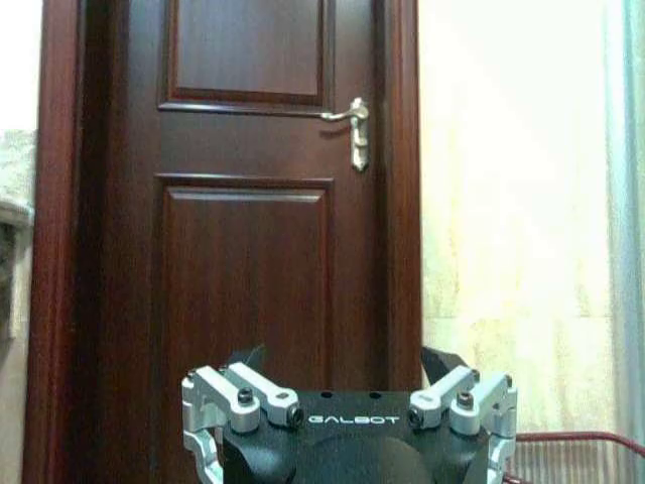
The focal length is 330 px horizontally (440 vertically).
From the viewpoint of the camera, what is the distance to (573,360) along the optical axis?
2.469ft

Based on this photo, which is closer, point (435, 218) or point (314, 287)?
point (435, 218)

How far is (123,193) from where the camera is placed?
805 millimetres

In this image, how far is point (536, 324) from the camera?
29.69 inches

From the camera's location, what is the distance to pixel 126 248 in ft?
2.621

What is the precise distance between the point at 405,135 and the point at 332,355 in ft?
1.450

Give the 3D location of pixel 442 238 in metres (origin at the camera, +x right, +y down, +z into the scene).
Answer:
(0.271, -0.013, 0.756)

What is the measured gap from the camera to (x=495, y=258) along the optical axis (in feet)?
2.488

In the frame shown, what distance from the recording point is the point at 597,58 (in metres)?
0.794

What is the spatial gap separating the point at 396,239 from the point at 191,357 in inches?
21.32

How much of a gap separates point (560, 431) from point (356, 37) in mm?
879

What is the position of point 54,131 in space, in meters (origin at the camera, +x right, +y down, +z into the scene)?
(-0.574, -0.182, 0.689)

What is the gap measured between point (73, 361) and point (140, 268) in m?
0.198

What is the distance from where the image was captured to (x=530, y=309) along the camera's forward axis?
2.479 ft

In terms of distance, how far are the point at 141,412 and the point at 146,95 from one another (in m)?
0.589

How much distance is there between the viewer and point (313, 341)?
831 millimetres

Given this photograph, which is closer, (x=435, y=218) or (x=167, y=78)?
(x=435, y=218)

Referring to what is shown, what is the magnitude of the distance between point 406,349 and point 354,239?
9.64 inches

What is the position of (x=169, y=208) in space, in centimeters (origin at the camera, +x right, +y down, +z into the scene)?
(-39.1, -7.1, 81.7)

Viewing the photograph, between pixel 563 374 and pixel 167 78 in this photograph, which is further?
pixel 167 78

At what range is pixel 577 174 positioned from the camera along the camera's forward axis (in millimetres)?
777
